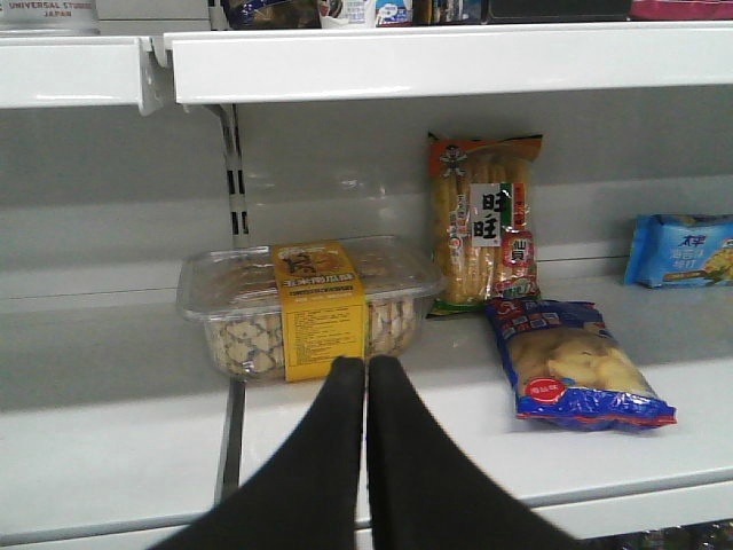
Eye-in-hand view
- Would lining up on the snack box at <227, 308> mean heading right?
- no
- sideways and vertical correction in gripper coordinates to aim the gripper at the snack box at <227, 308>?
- left 11.6 centimetres, down 14.2 centimetres
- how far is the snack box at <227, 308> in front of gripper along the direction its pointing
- roughly 33.3 centimetres
